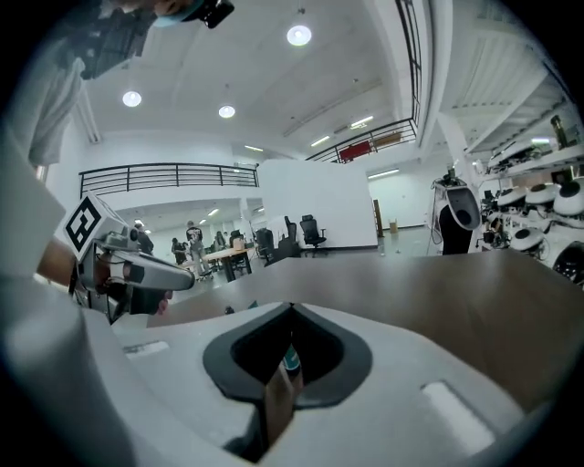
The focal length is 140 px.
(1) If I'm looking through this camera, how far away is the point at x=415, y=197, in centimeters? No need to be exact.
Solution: 397 cm
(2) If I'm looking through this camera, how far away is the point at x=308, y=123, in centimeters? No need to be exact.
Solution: 583 cm
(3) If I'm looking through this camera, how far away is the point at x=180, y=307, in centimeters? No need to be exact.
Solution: 39 cm
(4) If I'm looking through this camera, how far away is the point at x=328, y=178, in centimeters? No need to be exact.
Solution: 358 cm
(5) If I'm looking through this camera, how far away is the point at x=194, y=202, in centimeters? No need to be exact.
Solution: 383 cm
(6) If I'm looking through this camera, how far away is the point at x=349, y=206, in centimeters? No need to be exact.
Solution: 339 cm
